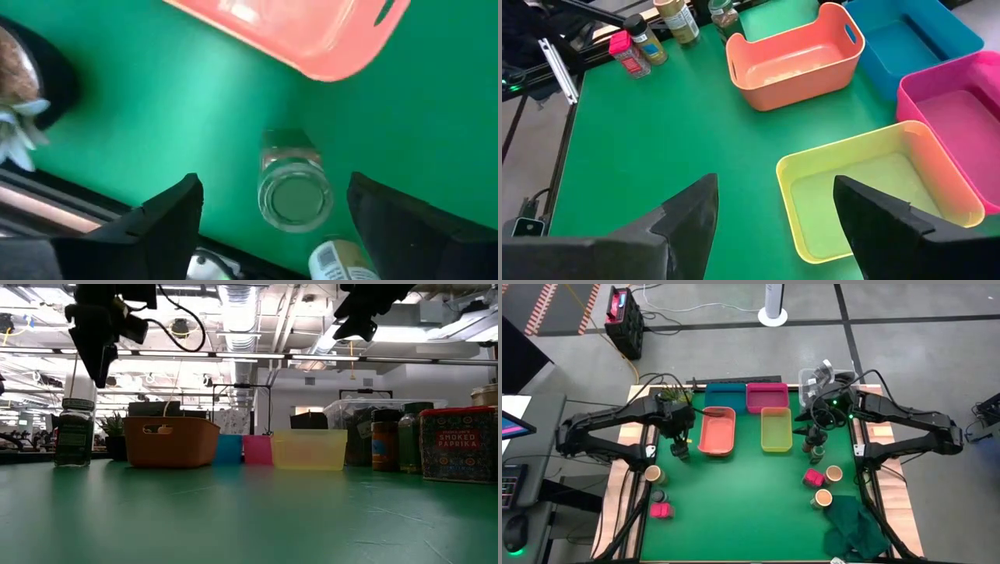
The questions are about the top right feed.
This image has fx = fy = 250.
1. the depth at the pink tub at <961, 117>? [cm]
Around 35.4 centimeters
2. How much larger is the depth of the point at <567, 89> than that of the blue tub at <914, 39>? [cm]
Around 15.0 centimeters
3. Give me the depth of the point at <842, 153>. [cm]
Around 33.2 centimeters
